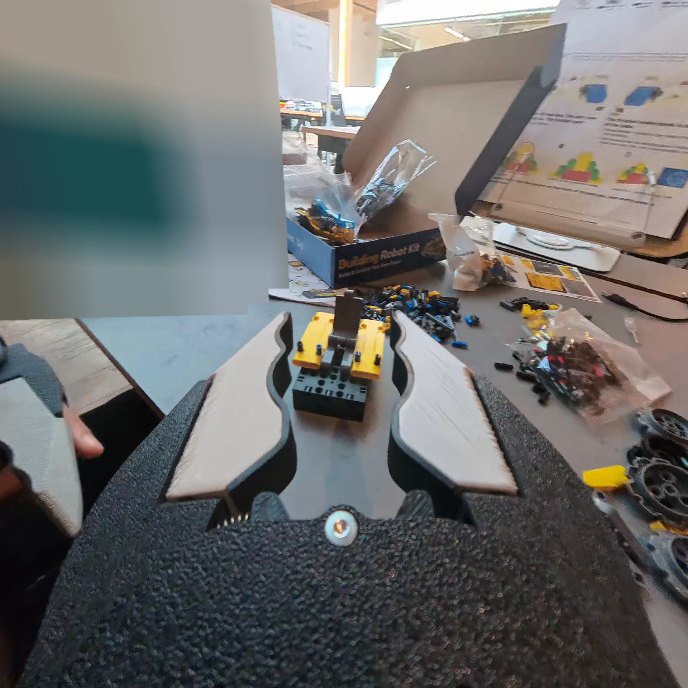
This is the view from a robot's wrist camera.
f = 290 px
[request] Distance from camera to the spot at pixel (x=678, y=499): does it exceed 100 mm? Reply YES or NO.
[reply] YES
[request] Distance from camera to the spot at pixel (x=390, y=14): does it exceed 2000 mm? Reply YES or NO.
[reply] YES
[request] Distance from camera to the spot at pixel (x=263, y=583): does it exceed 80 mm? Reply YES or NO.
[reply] NO
